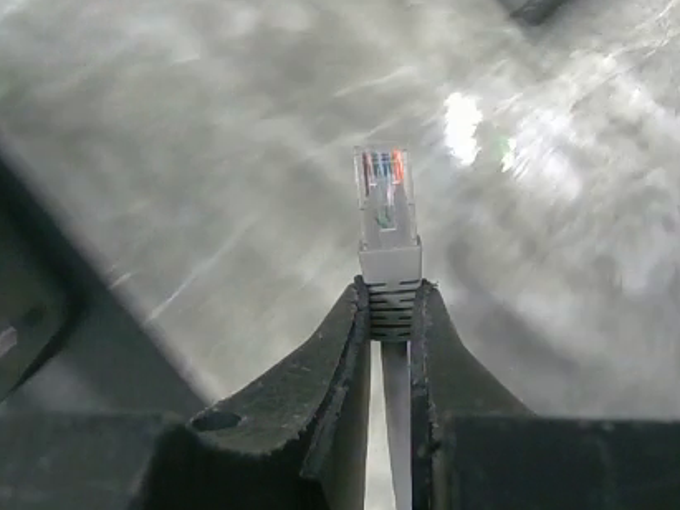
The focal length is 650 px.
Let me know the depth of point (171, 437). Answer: 35 millimetres.
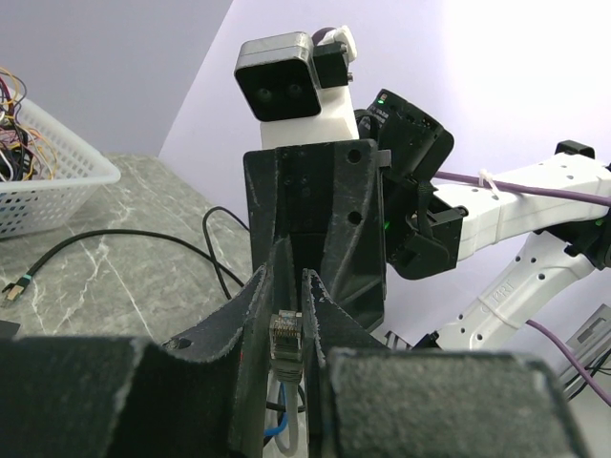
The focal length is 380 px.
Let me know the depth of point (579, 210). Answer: 367 millimetres.
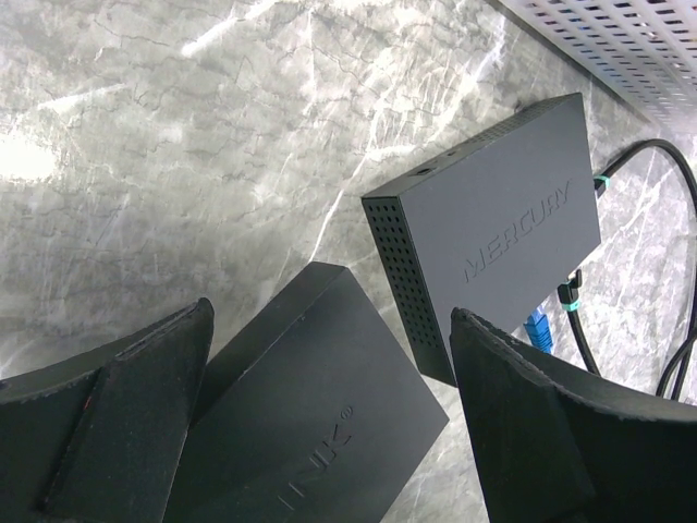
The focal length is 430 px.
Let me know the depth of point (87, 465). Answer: 79 millimetres.
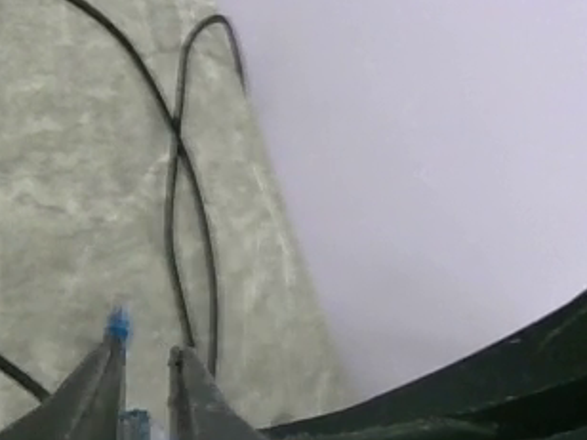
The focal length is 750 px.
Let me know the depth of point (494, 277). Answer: 756 millimetres.
